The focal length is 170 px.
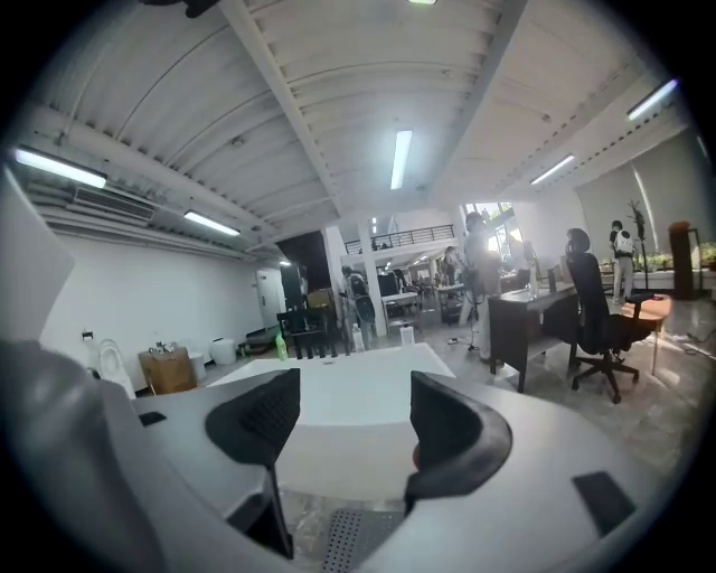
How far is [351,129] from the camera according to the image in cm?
155.0

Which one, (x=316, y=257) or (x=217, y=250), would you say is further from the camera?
(x=316, y=257)

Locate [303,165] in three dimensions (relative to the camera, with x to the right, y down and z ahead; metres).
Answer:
(-0.754, -1.625, 1.942)

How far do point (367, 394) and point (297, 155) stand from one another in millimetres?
2507

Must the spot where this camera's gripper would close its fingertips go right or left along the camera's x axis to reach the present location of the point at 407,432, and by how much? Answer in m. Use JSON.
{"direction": "right", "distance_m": 0.171}

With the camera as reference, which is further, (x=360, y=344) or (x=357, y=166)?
(x=357, y=166)

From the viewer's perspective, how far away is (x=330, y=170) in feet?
7.286

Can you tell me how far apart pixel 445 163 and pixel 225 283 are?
16.653ft

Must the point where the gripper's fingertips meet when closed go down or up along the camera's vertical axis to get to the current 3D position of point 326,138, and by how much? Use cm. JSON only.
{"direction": "up", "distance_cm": 179.8}

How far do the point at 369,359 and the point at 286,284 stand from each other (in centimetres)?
321.1

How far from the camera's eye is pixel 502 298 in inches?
47.07

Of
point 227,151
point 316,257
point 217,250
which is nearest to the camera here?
point 227,151

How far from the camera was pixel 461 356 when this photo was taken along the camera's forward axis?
1.856 metres

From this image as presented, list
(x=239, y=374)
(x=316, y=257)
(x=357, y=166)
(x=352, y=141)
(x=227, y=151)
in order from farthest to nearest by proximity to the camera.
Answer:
(x=316, y=257) > (x=357, y=166) > (x=352, y=141) > (x=227, y=151) > (x=239, y=374)

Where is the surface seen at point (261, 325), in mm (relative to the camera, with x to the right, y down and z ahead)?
(-2830, 1146, 4405)

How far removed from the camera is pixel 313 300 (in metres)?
3.627

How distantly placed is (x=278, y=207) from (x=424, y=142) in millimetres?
2607

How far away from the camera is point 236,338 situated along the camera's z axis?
11.249ft

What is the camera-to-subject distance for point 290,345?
3.404m

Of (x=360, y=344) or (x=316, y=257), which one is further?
(x=316, y=257)

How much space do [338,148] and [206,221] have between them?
2.084m

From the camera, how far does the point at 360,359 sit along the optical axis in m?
1.095

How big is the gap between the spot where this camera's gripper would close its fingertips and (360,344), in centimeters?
114.3

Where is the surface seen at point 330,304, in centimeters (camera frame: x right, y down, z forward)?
(-62.5, 42.4, 359.6)

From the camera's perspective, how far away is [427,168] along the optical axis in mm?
2477

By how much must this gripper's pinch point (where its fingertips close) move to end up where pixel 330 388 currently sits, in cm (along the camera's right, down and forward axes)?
(-14.0, 47.1, 66.5)

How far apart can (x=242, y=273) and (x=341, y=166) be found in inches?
145.01
